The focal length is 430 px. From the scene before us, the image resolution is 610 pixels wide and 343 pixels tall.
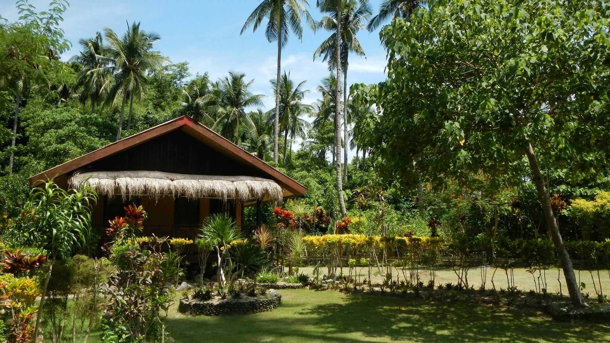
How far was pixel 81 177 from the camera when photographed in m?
11.7

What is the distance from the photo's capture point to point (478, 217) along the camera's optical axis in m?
19.2

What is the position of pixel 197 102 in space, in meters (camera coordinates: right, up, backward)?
(-10.26, 6.59, -40.91)

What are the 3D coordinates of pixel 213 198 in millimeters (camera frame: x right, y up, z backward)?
(-2853, -842, -13336)

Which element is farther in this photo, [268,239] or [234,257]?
[268,239]

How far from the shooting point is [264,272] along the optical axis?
12516 millimetres

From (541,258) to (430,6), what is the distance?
5.97 metres

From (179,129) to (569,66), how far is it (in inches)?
424

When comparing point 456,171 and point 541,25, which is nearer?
point 541,25

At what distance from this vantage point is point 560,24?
24.7ft

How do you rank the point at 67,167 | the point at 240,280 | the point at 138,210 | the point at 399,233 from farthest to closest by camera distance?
the point at 399,233 → the point at 67,167 → the point at 240,280 → the point at 138,210

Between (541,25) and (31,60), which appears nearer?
(541,25)

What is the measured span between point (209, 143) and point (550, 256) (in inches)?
394

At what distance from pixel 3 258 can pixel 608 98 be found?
943 centimetres

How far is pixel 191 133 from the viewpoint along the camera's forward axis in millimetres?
13875

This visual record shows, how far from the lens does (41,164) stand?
2580cm

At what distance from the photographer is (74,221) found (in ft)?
15.5

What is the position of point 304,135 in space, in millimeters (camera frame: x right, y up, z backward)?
(-54, 4195, -50531)

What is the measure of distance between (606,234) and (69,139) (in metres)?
29.6

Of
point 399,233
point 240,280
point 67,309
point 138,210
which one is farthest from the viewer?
point 399,233

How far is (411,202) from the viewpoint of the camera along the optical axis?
31.5m

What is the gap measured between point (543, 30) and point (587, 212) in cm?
1129

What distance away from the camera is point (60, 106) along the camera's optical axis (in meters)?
35.8
